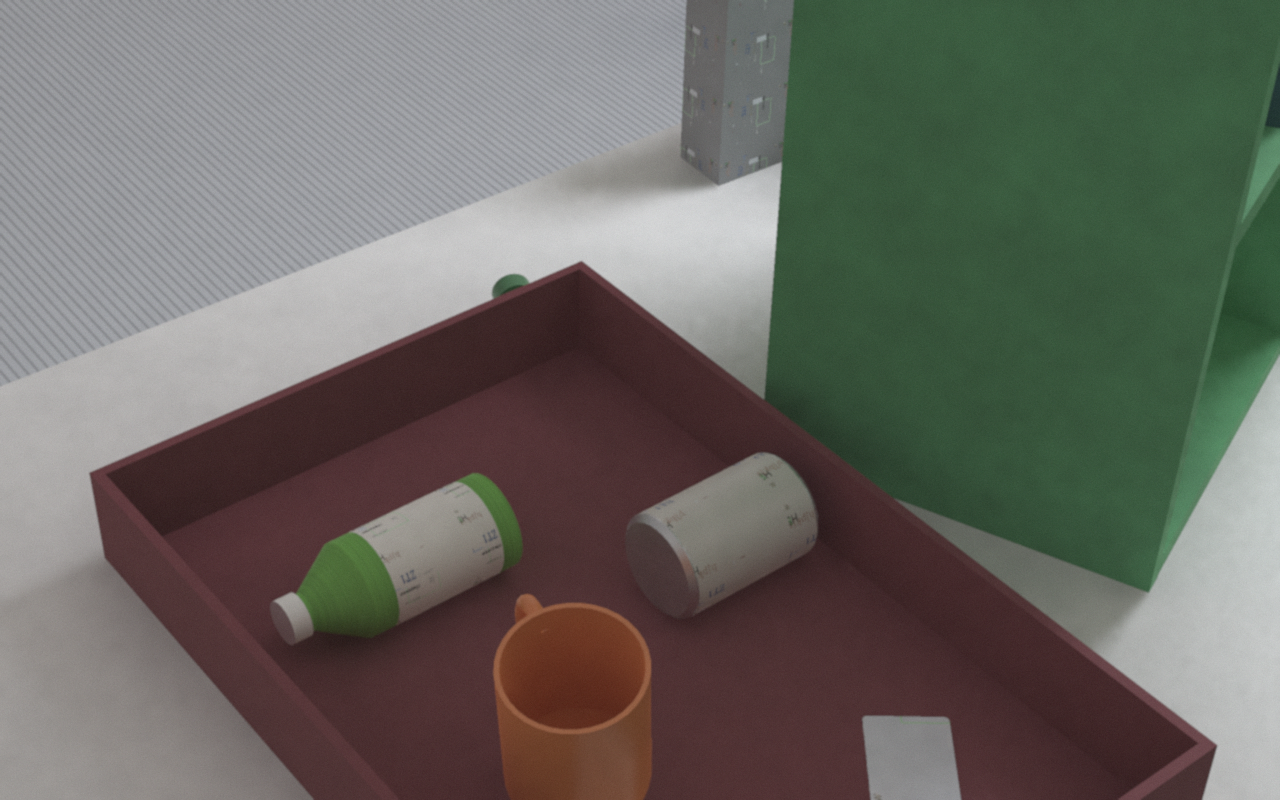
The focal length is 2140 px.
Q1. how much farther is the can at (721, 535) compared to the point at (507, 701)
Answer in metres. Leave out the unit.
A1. 0.20

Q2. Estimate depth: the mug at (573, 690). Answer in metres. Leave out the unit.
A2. 1.27

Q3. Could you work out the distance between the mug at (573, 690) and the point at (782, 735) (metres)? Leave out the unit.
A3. 0.14

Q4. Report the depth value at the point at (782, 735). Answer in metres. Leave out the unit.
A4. 1.32

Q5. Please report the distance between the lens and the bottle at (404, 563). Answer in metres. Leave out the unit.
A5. 1.35

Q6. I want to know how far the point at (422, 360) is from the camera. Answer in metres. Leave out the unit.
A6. 1.52

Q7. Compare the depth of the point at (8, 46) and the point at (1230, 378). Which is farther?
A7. point at (8, 46)

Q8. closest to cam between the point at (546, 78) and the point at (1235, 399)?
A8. point at (1235, 399)

